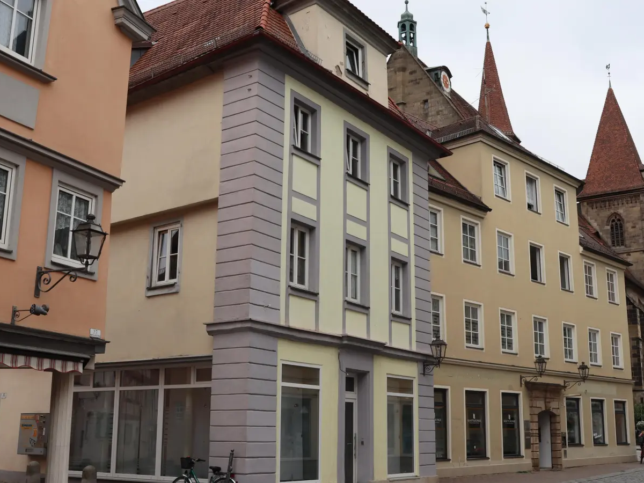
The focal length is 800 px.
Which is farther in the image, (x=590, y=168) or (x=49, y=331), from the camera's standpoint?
(x=590, y=168)

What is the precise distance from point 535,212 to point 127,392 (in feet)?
57.7

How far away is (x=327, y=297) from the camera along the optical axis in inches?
663

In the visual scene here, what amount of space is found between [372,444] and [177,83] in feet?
29.5

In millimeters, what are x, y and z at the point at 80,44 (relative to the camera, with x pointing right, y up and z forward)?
(-3786, 3088, 12584)

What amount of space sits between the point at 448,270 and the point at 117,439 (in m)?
11.6

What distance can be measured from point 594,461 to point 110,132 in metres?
24.6

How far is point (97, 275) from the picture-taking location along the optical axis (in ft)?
40.4

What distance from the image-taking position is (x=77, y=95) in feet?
40.6

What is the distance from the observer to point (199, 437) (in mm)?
15748

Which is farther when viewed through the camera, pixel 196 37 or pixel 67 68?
pixel 196 37

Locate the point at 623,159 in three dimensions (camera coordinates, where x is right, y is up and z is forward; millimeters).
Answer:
(24501, 6686, 64267)

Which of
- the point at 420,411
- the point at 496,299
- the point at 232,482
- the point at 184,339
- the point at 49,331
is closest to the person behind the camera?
the point at 49,331

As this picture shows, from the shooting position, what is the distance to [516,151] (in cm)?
2846

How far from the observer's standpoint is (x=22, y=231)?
11.2 meters

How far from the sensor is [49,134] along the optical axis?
11.8 meters

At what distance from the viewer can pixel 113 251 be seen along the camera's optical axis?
1796 centimetres

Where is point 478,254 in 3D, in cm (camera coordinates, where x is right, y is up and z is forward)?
(516, -42, 2619)

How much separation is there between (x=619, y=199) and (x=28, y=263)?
194 ft

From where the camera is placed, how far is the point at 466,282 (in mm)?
25220

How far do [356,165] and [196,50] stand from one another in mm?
4459

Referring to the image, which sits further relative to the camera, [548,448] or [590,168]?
[590,168]

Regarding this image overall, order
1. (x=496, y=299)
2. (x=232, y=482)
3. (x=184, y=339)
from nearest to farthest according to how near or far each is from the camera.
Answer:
(x=232, y=482)
(x=184, y=339)
(x=496, y=299)
